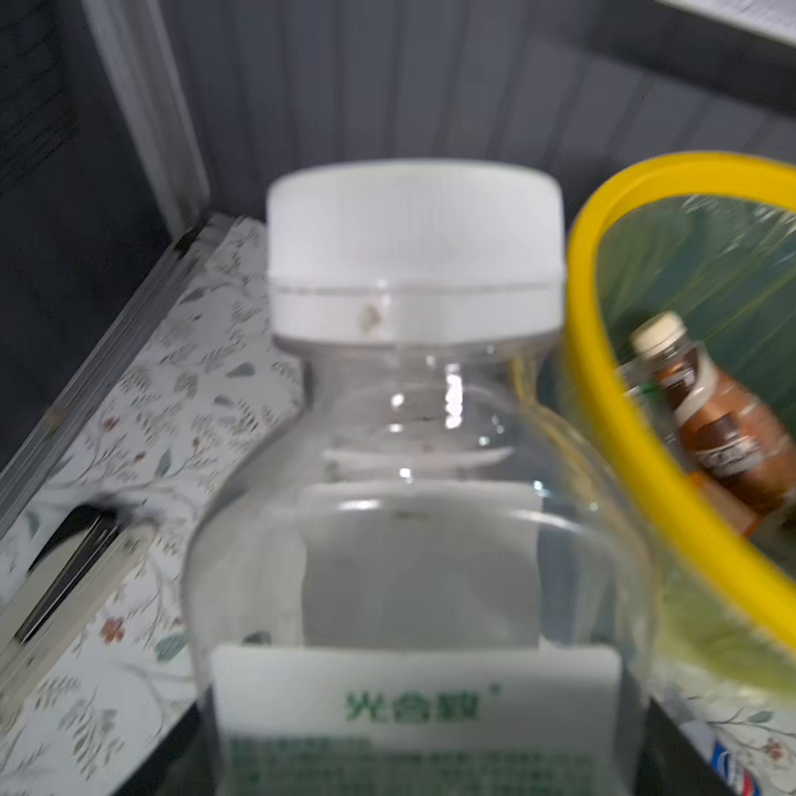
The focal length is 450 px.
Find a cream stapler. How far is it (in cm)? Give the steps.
Location: (86, 559)
Edge pixels: (17, 591), (74, 639)
Span in pixels = sqrt((74 - 17)^2 + (639 - 591)^2) = 75 px
True span: about 5.5 cm
Distance from the camera = focal length * true span / span in pixels = 450 * 5.5 / 75 = 33.0 cm
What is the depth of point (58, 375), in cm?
49.4
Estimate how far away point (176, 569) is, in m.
0.394
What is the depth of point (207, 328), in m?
0.518
